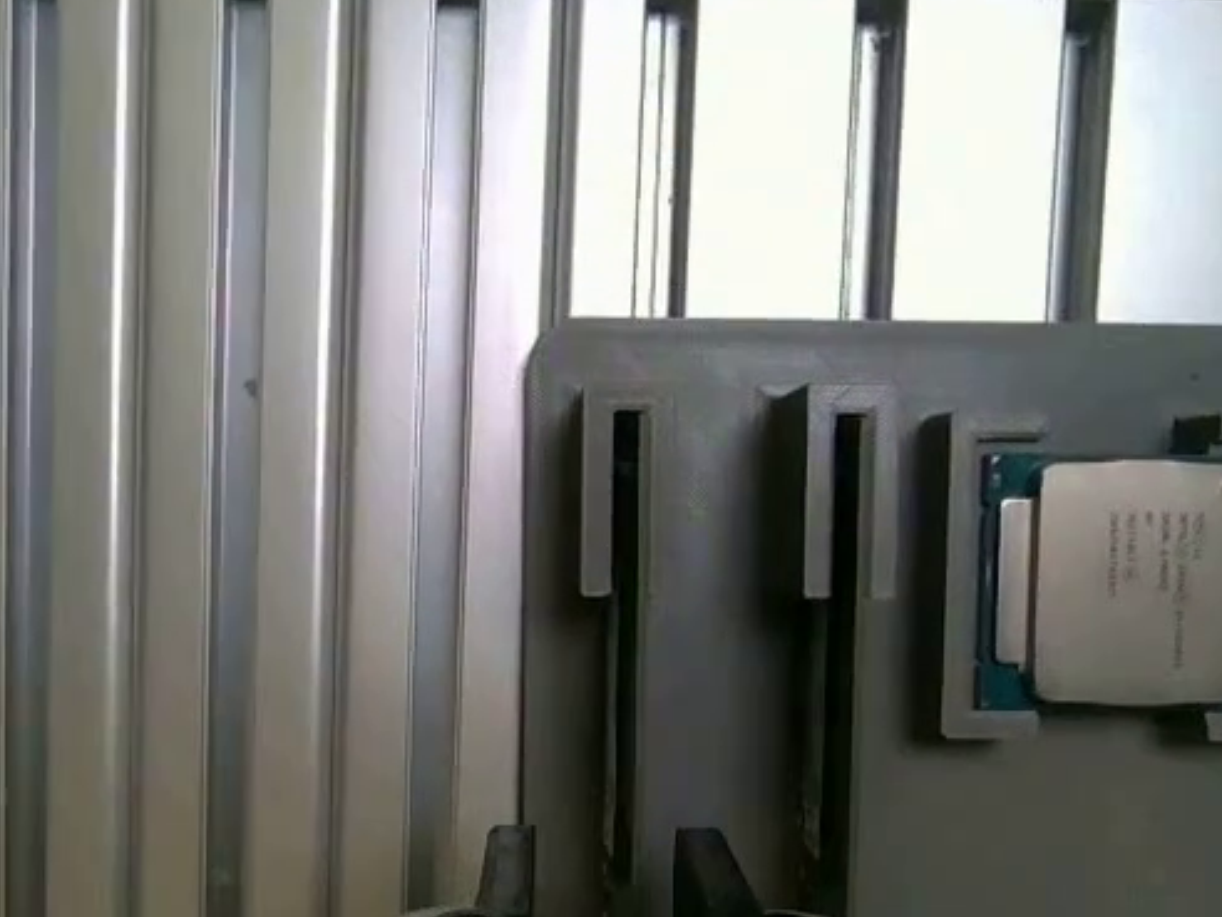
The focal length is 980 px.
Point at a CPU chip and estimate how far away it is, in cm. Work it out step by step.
Position in the image: (1126, 580)
Endpoints: (1127, 706), (1131, 458)
Apparent span = sqrt((1131 - 1127)**2 + (706 - 458)**2) = 248 px
Actual span ~ 4.3 cm
Depth = focal length * actual span / apparent span = 980 * 4.3 / 248 = 17.0 cm
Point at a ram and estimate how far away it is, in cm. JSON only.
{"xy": [622, 719], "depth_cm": 17.8}
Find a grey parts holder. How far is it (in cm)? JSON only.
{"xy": [728, 719], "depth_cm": 18.3}
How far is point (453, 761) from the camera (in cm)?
19.2
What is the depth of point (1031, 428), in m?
0.170
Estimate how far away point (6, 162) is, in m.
0.188
